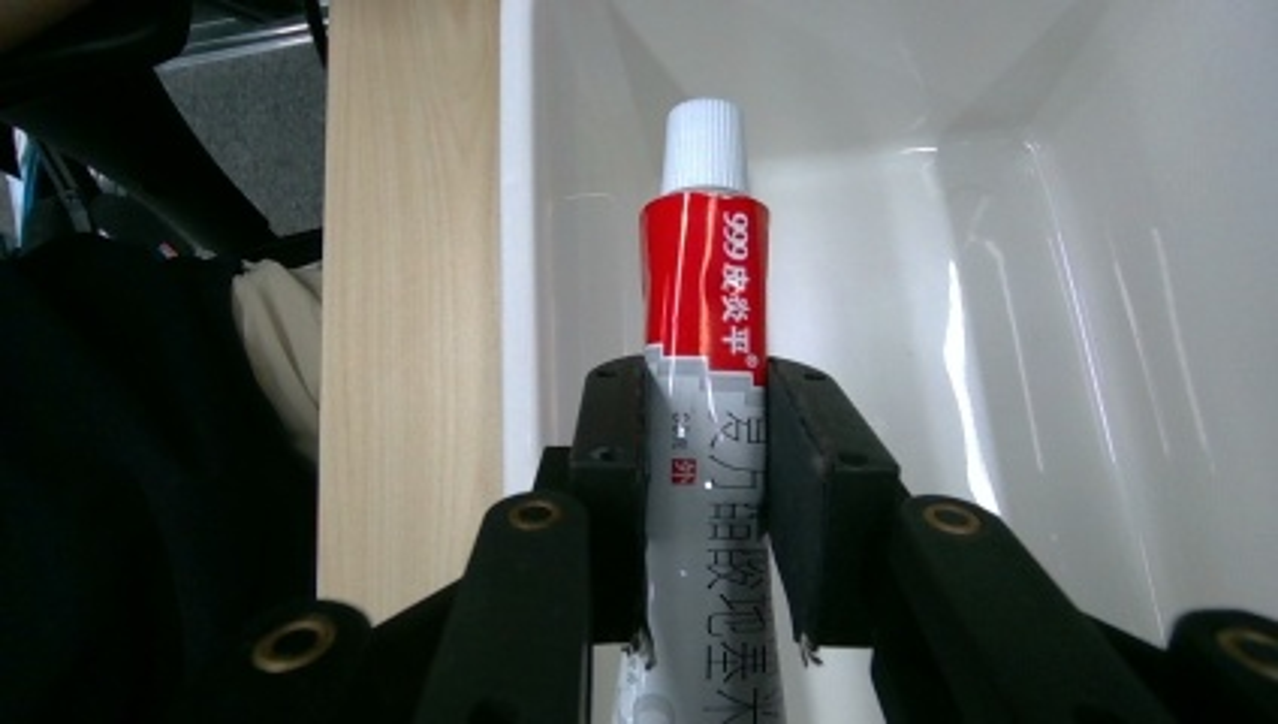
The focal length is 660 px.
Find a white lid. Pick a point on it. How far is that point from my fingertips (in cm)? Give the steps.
Where the fingertips would meet: pixel (689, 412), depth ~ 11.2 cm
White lid: pixel (703, 125), depth ~ 9.2 cm
Forward = object depth - fingertip depth = 9.2 - 11.2 = -2.0 cm
Right of the fingertips ~ 0.0 cm
Down from the fingertips ~ -4.2 cm
Total distance = sqrt(forward**2 + right**2 + down**2) = sqrt((-2.0)**2 + 0.0**2 + (-4.2)**2) = 4.7 cm
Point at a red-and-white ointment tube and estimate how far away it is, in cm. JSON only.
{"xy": [703, 674], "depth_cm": 8.0}
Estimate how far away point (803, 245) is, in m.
0.251
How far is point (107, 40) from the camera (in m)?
0.321
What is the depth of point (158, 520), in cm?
27.9
